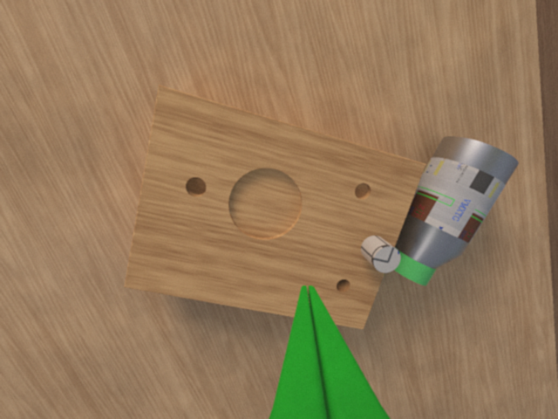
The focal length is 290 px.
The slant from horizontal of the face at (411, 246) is 61°.
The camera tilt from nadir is 16°.
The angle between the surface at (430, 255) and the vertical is 57°.
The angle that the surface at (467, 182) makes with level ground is 30°.
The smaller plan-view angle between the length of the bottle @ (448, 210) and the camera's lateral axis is 65°.
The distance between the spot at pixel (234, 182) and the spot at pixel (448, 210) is 5 inches.
